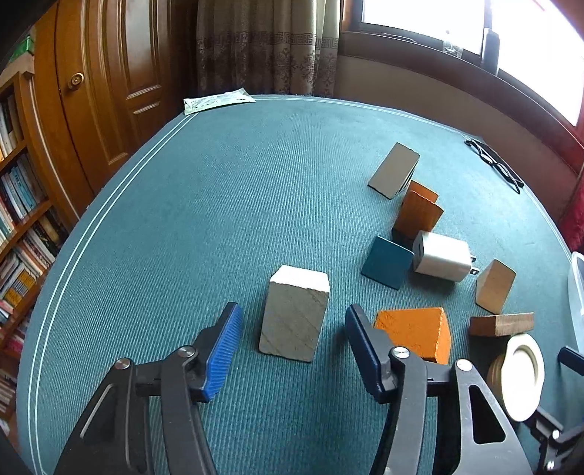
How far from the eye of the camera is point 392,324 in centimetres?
10.9

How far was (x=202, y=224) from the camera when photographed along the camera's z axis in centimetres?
16.9

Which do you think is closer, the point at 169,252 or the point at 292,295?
the point at 292,295

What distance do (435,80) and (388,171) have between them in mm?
676

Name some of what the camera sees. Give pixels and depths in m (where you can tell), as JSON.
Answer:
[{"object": "pale wooden block", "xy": [296, 312], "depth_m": 0.104}, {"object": "orange block", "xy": [418, 332], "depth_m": 0.096}, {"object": "white charger plug", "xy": [442, 262], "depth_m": 0.129}, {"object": "tan wedge", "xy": [494, 286]}, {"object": "round table", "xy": [237, 182], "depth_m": 0.206}, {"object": "blue tile", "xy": [386, 262], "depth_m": 0.138}]

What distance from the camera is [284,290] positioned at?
0.105 metres

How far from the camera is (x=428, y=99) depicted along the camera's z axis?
0.570 metres

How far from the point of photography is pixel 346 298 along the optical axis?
132 millimetres

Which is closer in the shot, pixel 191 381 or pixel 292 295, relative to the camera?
pixel 191 381

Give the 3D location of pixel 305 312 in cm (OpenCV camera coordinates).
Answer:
(0.7, 3.6, 10.4)

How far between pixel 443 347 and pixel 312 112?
0.392 metres

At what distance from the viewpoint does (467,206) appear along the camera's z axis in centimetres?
20.8

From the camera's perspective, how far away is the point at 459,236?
0.569 ft

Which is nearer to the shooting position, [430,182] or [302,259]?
[302,259]

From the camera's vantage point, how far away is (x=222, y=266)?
14.4 centimetres

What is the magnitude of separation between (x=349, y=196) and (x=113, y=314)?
0.212 meters

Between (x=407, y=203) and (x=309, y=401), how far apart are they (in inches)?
5.67

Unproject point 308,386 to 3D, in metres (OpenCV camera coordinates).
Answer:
(0.008, 0.075, 0.097)
